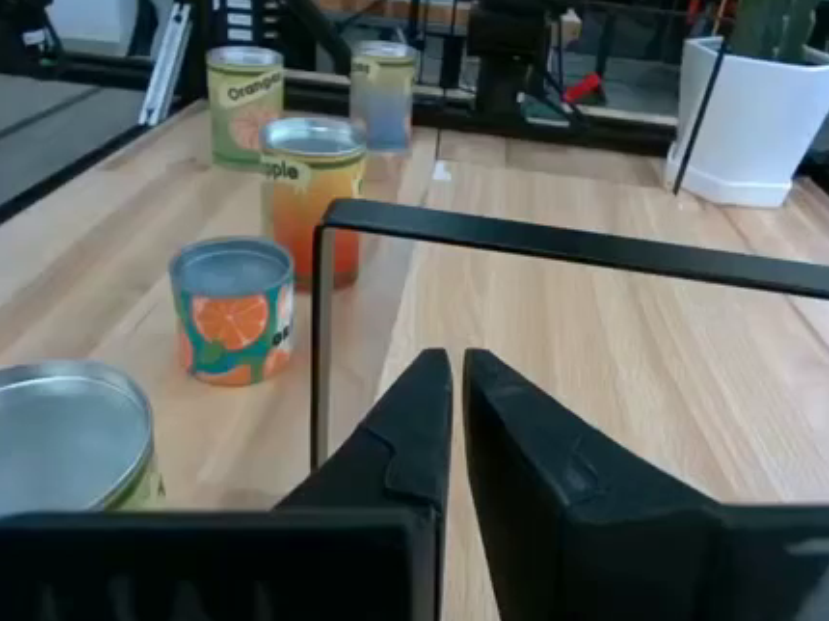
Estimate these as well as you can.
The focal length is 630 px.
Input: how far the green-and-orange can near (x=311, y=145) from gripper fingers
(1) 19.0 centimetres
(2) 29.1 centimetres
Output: (2)
